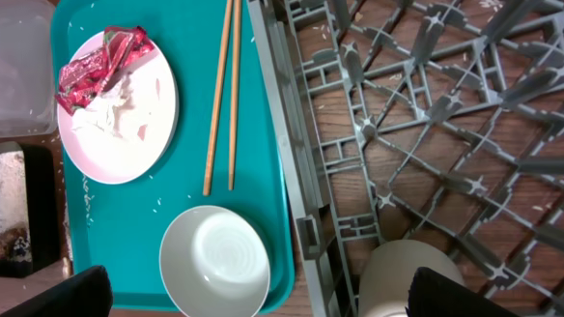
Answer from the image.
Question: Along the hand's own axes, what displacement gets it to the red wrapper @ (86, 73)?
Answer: 20.6 cm to the left, 2.1 cm up, 30.8 cm forward

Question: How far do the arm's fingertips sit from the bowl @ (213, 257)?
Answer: 26.3 cm

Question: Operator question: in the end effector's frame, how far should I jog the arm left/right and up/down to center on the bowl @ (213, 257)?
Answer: 5.1 cm to the left, 16.1 cm down

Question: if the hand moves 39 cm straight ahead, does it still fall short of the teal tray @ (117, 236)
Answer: nope

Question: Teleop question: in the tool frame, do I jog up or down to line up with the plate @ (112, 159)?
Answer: down

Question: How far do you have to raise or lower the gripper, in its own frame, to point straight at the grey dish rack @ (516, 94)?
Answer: 2.9 cm up

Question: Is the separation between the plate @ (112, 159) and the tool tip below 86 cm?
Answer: yep

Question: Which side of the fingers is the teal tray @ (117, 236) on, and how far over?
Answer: 18.4 cm to the left

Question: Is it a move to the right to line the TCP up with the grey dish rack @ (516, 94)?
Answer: yep

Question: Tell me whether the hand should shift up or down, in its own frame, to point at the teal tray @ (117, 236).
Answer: down

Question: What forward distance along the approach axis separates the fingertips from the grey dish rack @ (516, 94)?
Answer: 14.7 cm

